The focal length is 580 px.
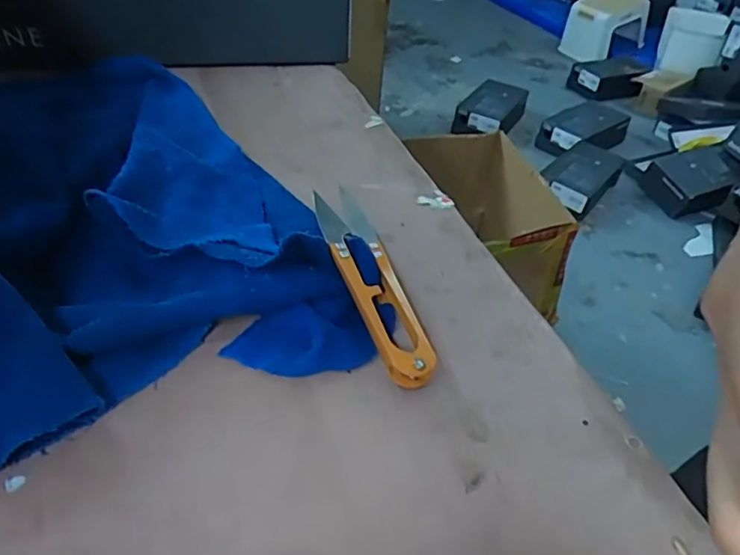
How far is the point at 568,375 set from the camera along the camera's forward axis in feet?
0.713

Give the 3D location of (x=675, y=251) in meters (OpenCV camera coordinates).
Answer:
(0.828, -0.070, 1.569)

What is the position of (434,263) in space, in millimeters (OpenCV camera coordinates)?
(29, -6, 264)

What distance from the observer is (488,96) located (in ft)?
6.953

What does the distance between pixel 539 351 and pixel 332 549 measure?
11.1 cm

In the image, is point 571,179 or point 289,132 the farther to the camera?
point 571,179

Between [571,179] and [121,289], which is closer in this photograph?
[121,289]

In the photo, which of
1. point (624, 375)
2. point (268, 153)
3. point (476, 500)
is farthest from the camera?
point (624, 375)

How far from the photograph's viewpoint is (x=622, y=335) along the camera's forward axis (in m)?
1.291

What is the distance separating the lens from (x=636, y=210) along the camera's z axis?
1759mm

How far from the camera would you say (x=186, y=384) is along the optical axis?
0.204 meters

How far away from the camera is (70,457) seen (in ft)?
0.592

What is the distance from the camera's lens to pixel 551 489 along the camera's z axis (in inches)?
7.18

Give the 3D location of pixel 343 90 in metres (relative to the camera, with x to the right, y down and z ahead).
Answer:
(-0.019, -0.132, 0.408)

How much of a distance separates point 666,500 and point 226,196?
0.707 feet

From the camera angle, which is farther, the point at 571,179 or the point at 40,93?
the point at 571,179

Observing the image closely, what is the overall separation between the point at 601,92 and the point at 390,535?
2.512 m

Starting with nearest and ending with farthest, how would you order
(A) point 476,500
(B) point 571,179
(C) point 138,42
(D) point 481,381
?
(A) point 476,500, (D) point 481,381, (C) point 138,42, (B) point 571,179

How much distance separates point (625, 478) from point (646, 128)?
93.62 inches

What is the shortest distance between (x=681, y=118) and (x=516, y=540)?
2.291m

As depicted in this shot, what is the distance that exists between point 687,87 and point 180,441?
8.961 feet

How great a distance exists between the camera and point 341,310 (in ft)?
0.727

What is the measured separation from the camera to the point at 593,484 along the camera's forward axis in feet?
0.603
